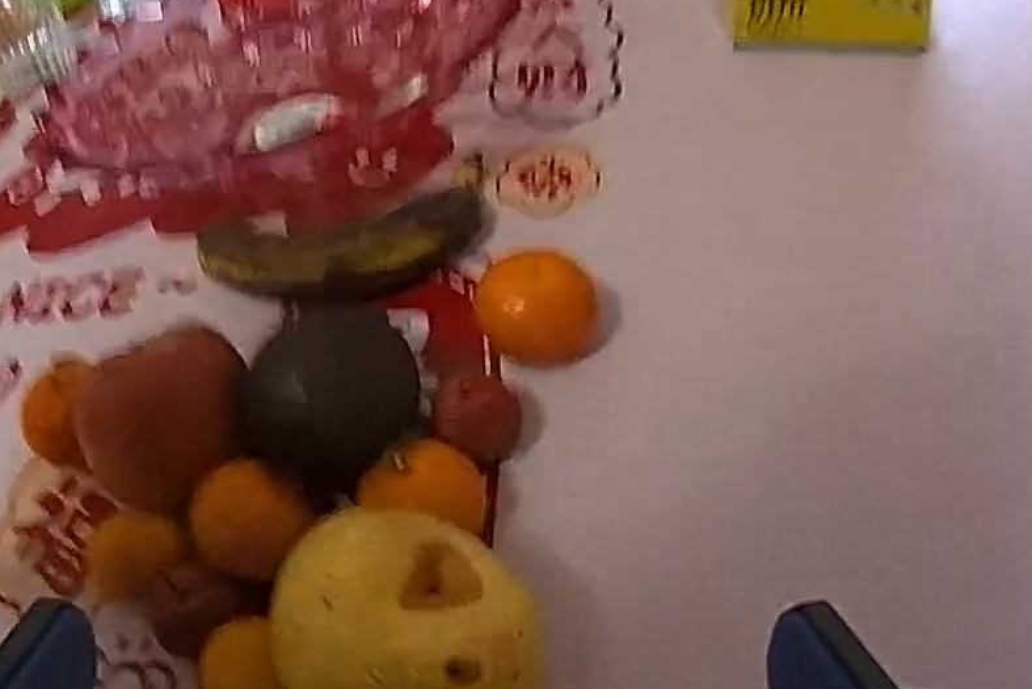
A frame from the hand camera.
Calling sorted(objects, key=lambda o: o.y) on pixel coordinates with y pointing down, which is last, the dark avocado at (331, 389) or the yellow apple?
Answer: The yellow apple
If I poke the dark avocado on its right side, will it slide toward the centre of the photo?
Answer: No
Which way should the camera pan to push the dark avocado further from the centre of the view, left or right?
Answer: Right
